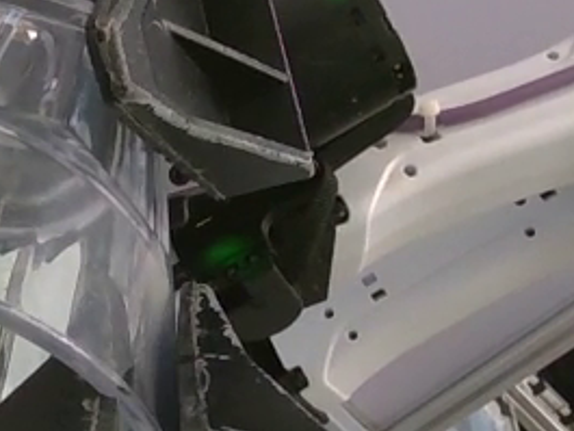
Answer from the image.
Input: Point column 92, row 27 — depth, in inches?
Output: 5
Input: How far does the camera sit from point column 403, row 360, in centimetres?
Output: 85
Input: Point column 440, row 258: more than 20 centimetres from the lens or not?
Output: yes
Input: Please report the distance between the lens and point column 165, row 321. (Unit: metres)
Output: 0.12
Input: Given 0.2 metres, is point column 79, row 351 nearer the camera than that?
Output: yes
